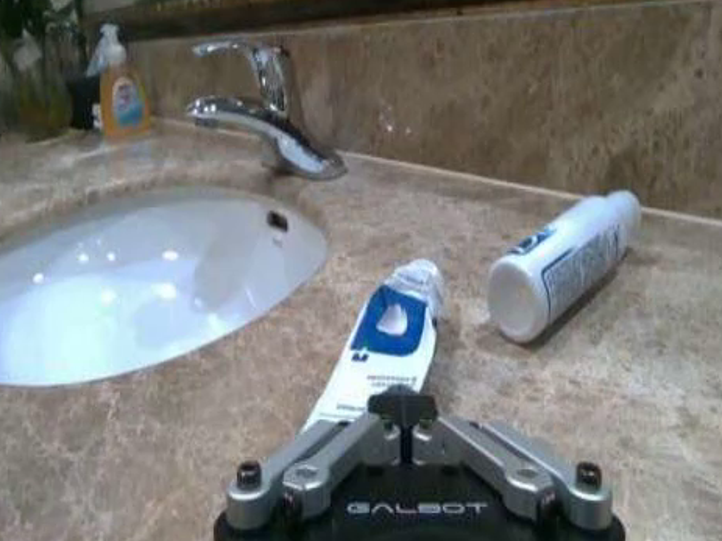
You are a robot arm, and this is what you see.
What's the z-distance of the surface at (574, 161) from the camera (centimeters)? 44.5 cm
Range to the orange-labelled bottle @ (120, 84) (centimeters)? 98.5 cm
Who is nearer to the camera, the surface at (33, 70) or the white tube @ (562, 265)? the white tube @ (562, 265)
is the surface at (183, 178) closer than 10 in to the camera no
